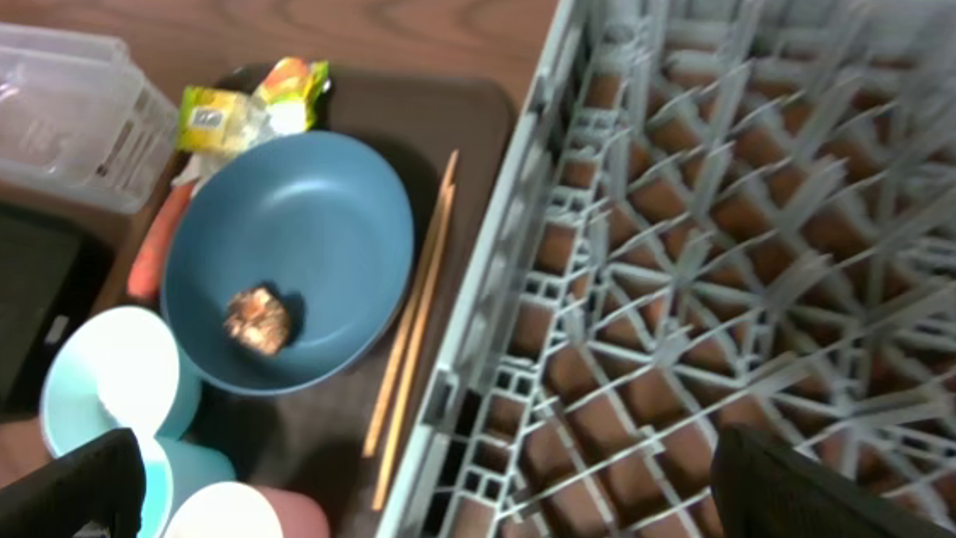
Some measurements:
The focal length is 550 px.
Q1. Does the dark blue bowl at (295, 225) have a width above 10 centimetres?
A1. Yes

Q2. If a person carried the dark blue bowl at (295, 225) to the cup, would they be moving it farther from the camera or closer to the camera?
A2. closer

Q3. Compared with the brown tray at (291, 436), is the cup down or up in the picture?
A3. down

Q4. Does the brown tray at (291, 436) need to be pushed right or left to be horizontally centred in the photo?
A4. right

